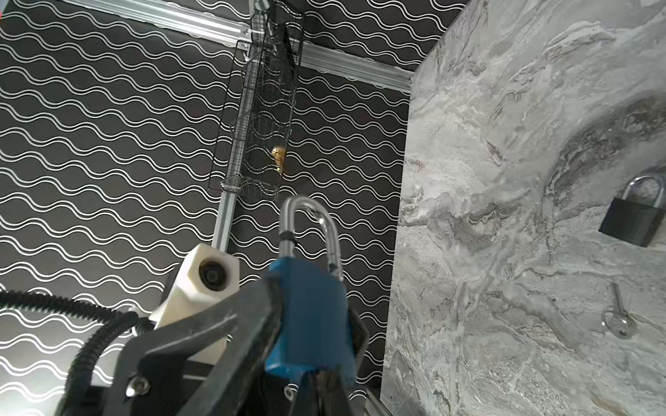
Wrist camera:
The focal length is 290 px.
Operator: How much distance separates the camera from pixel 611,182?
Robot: 26.4 cm.
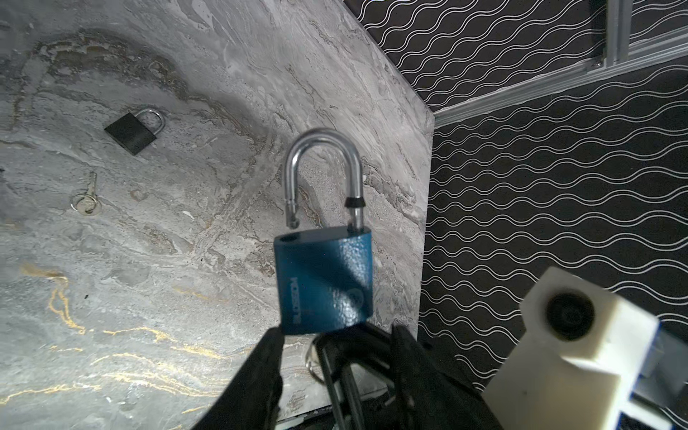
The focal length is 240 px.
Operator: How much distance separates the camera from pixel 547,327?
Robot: 11.2 cm.
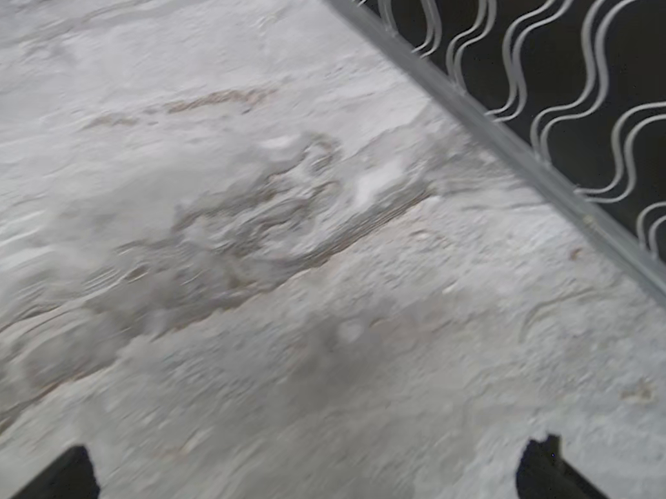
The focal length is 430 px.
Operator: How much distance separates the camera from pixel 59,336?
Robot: 20.9 cm.
